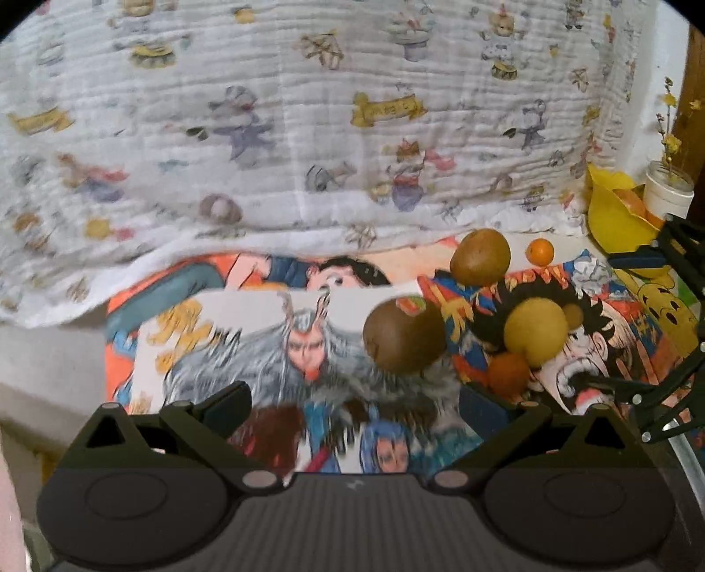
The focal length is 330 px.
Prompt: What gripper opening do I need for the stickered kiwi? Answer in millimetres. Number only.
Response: 59

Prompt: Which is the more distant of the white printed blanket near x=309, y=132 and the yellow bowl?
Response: yellow bowl

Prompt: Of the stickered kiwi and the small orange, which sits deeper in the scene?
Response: small orange

